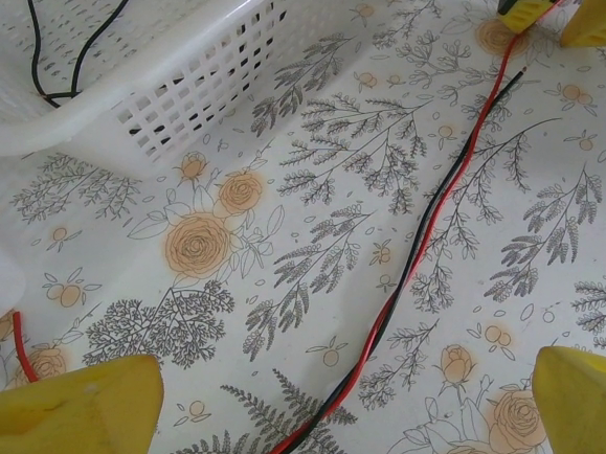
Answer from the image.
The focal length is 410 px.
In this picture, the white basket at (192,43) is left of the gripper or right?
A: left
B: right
A: left
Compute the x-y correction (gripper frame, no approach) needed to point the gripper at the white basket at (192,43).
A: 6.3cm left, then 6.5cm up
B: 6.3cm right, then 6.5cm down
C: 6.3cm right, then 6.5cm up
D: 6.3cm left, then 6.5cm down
A: 6.3cm left, then 6.5cm up
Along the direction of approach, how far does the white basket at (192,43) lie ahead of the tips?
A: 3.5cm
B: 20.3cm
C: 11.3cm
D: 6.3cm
C: 11.3cm
